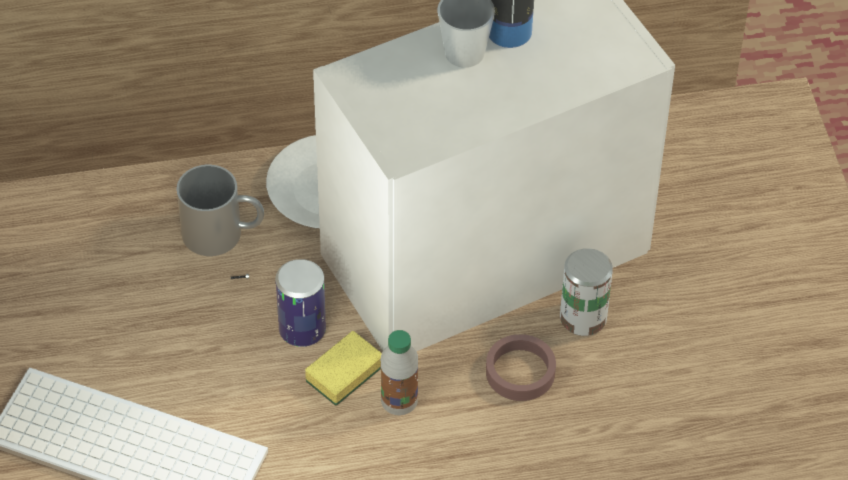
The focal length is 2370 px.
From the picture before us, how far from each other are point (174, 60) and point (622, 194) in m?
0.89

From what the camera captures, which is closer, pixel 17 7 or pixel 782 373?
pixel 782 373

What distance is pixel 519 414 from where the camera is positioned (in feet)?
10.61

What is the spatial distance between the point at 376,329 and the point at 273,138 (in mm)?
782

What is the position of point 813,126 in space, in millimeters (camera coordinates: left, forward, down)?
(-585, 3563, -171)

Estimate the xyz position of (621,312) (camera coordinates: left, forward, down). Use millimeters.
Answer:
(-279, 3343, 102)

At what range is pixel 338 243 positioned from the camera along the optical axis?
3.30m

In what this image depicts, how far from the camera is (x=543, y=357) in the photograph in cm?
328.4

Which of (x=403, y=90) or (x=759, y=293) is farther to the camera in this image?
(x=759, y=293)

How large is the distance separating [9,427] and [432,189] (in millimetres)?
670

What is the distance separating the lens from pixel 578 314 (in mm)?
3276

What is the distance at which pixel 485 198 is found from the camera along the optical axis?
3.11m

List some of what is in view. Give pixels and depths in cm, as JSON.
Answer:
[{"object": "mug", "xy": [212, 210], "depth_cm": 331.9}, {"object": "sponge", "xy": [344, 368], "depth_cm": 324.3}]

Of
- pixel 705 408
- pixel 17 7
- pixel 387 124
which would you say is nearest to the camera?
pixel 387 124

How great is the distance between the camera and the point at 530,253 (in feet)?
10.69

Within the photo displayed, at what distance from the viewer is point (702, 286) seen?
132.80 inches

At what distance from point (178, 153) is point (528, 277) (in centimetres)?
89.3

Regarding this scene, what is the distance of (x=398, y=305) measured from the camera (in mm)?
3192
